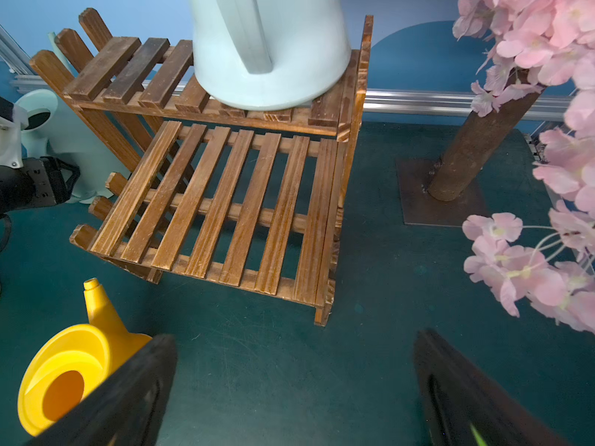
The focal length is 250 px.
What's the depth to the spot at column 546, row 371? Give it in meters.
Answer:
0.363 meters
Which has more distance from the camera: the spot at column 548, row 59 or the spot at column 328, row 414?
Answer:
the spot at column 328, row 414
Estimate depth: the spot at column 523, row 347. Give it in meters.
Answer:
0.375 meters
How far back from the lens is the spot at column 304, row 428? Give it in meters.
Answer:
0.340 meters
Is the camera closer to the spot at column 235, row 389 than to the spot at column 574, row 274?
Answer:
no
